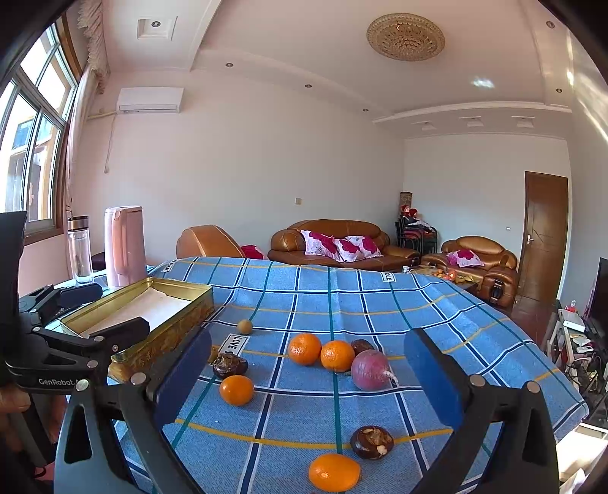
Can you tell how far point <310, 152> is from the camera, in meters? 3.110 meters
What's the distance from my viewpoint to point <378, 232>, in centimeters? 369.8 centimeters
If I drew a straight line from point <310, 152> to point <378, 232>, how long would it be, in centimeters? 168.1 centimeters
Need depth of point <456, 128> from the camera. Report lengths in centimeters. 305.5 centimeters
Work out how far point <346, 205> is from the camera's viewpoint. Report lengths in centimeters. 365.0 centimeters
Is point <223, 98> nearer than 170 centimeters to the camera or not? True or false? false
